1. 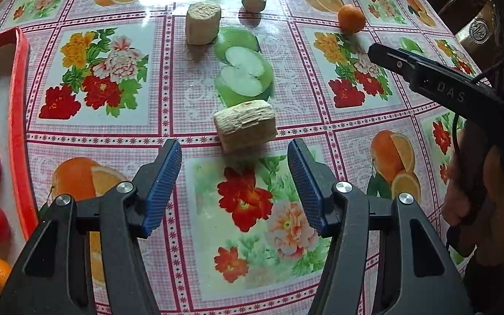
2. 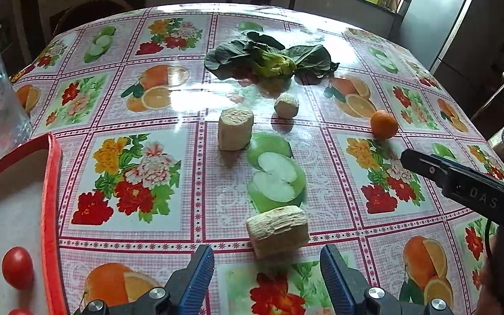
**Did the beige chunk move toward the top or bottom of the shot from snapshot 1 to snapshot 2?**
bottom

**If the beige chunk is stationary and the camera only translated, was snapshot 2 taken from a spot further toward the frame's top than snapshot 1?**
yes

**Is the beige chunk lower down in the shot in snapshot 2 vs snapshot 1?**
yes

